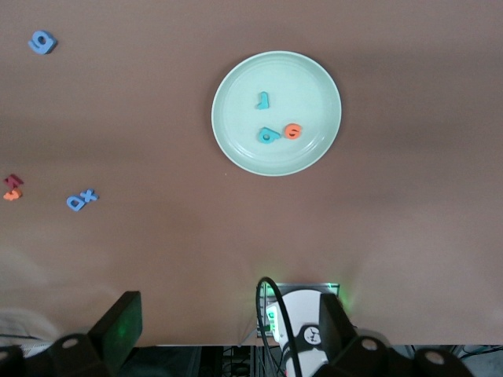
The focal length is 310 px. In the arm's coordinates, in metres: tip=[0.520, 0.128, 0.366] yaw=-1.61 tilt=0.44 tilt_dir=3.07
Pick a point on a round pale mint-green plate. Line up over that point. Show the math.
Round pale mint-green plate: pixel (301, 89)
Going straight down, the gripper lands at: (246, 104)
Error right in the image: about 0.083 m
Error up in the image: about 0.021 m
Image right, in the arm's axes = (cos(yaw), sin(yaw)) = (cos(-1.61), sin(-1.61)) = (-0.039, -0.999)
Image up, in the arm's axes = (-sin(yaw), cos(yaw)) = (0.999, -0.039)
Move = error right * image right + error up * image up = 0.083 * (-0.039, -0.999) + 0.021 * (0.999, -0.039) = (0.018, -0.084) m
New position = tip + move = (0.520, 0.128) + (0.018, -0.084) = (0.538, 0.044) m
Distance to move = sqrt(0.018^2 + (-0.084)^2) = 0.086 m
Already lined up (within 0.02 m)? 0.086 >= 0.02, so no
